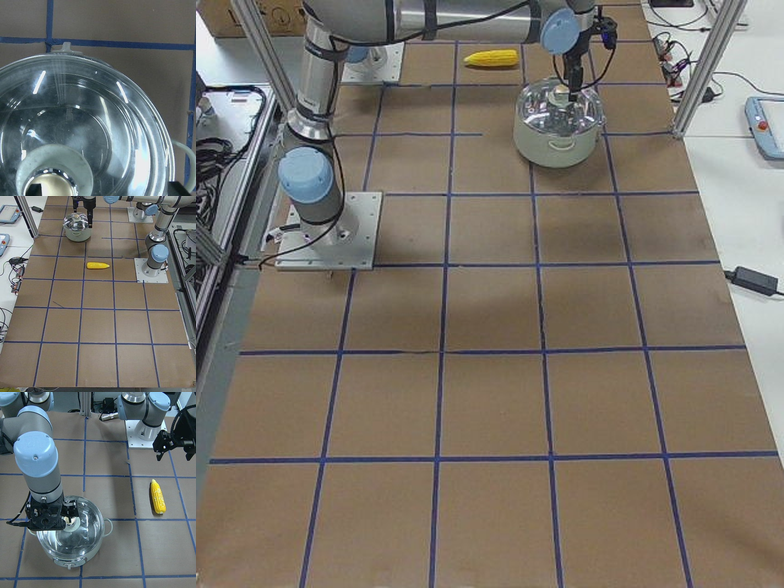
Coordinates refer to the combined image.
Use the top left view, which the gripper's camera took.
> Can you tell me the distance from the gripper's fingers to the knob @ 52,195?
4.0 cm.
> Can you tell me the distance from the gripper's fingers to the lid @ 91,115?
15.8 cm.
